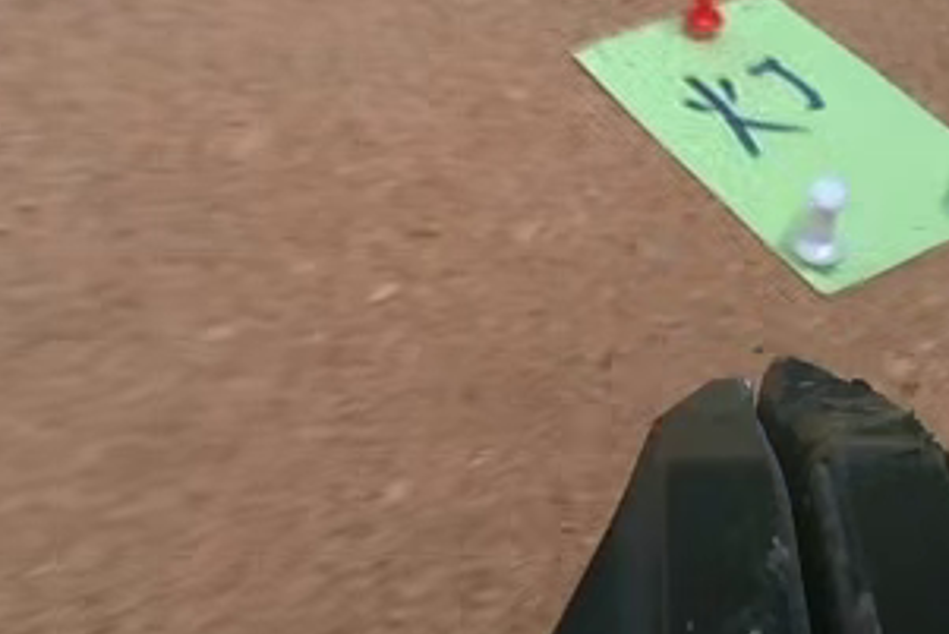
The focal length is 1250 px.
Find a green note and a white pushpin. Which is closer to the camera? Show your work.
Green note: pixel (764, 105), depth ~ 22.8 cm
White pushpin: pixel (821, 247), depth ~ 19.7 cm
Compare the depths: 19.7 < 22.8
Closer: white pushpin
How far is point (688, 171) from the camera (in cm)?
21.2
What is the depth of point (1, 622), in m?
0.141
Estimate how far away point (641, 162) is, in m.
0.213
